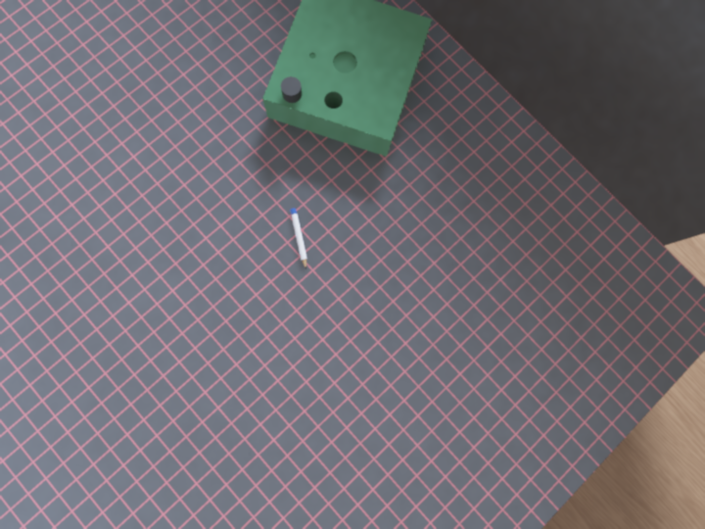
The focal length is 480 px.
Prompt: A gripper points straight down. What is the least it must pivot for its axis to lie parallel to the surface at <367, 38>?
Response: 90°

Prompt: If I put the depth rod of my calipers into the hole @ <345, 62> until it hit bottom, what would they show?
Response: 0.7 cm

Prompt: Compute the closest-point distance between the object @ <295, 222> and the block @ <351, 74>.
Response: 12.7 cm

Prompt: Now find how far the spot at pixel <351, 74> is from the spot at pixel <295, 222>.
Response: 23.3 cm

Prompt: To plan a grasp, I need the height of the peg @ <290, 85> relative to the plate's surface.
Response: 2.2 cm

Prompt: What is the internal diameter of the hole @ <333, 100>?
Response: 2.7 cm

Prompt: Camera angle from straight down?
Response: 10°

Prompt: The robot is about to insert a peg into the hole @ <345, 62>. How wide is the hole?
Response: 3.6 cm

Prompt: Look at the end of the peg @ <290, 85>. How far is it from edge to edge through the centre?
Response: 2.9 cm

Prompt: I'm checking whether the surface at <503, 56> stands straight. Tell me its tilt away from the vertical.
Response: 0°

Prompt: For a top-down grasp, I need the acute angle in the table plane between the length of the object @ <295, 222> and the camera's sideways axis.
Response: 77°

